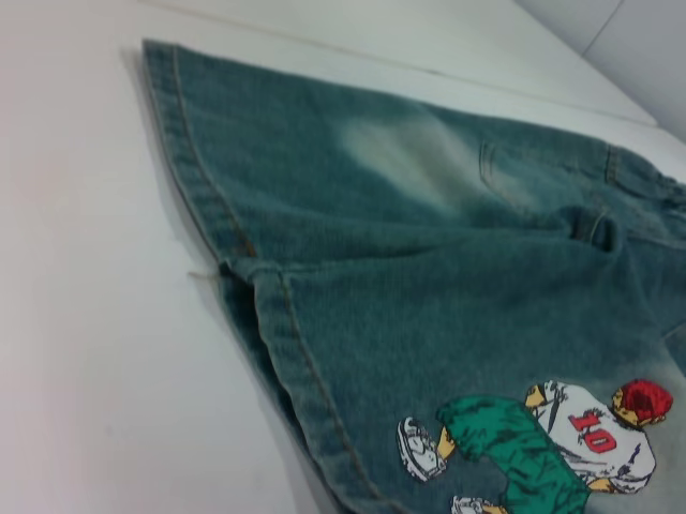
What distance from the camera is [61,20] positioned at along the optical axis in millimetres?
364

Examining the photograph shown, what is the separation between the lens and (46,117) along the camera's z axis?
0.962 feet

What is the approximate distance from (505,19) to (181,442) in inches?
36.34

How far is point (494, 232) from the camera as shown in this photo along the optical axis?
0.350 metres

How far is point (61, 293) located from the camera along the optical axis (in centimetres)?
22.4

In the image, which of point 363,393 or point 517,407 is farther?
point 517,407

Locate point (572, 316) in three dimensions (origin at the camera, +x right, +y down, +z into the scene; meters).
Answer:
(0.132, 0.031, 0.367)

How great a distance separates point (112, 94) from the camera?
333mm

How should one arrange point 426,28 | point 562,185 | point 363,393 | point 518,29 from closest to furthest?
point 363,393
point 562,185
point 426,28
point 518,29

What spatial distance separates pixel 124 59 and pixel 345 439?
0.828 ft

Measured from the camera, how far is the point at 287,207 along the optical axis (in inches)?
12.32

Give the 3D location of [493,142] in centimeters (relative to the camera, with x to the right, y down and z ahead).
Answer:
(12.5, -9.4, 51.9)

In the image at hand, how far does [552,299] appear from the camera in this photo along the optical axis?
0.365m

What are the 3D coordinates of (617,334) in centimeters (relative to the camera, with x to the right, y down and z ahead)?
(15.7, 4.1, 36.6)

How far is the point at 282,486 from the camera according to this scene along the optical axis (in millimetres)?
207

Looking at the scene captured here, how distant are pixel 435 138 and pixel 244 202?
216 mm

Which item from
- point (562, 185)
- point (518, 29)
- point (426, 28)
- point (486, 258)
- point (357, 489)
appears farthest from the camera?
point (518, 29)

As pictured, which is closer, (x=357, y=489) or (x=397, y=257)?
(x=357, y=489)

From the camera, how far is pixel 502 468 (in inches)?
10.04

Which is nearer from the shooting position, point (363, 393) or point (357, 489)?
point (357, 489)

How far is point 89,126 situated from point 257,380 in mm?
151

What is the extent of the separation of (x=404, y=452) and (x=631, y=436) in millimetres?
133

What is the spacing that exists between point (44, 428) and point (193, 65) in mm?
257
